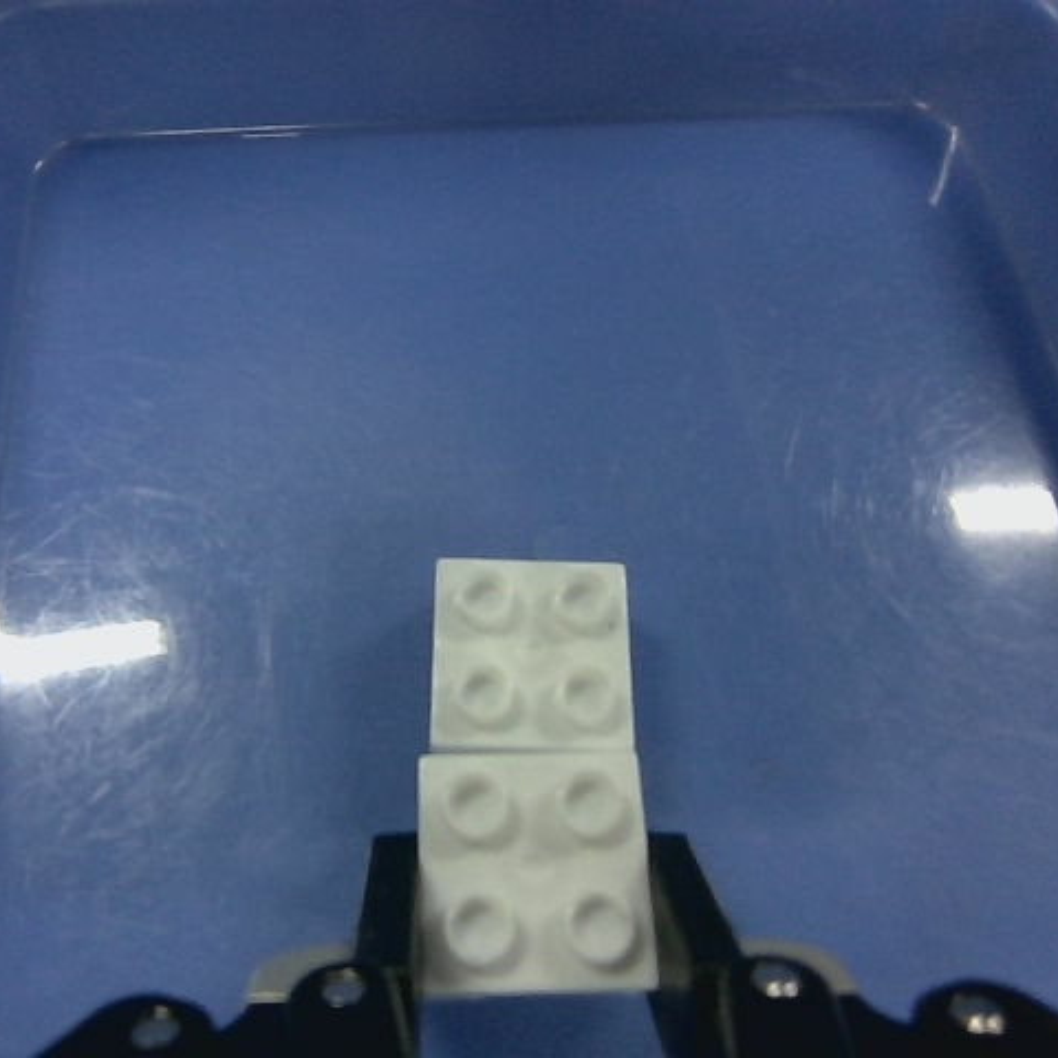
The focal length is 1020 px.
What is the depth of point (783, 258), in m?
0.225
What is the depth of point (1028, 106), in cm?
22.7
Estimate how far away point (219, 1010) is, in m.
0.104
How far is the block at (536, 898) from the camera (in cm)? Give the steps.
True size ~ 3.1 cm
Edges: (533, 754), (538, 990)
Size in pixels = sqrt((538 - 533)**2 + (990 - 754)**2) = 236 px
Depth = focal length * true size / size in pixels = 1020 * 3.1 / 236 = 13.4 cm
